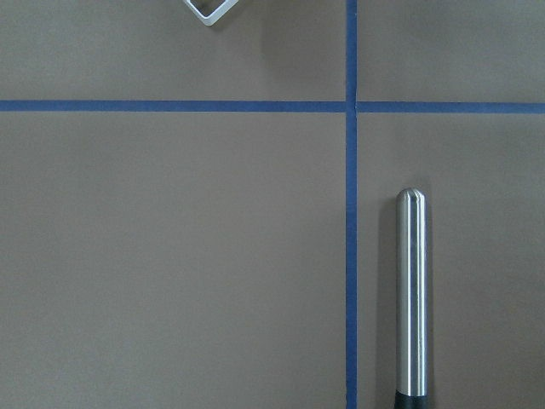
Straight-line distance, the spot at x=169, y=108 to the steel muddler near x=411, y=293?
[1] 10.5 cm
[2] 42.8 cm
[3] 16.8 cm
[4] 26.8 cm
4
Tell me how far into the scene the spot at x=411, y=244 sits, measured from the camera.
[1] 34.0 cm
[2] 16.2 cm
1
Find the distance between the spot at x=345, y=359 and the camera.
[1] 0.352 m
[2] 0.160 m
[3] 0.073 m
1
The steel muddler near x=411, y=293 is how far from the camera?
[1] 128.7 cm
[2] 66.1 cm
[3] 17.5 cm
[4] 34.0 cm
4
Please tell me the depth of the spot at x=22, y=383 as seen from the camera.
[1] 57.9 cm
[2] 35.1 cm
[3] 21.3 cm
2
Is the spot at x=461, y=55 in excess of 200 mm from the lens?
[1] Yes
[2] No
1
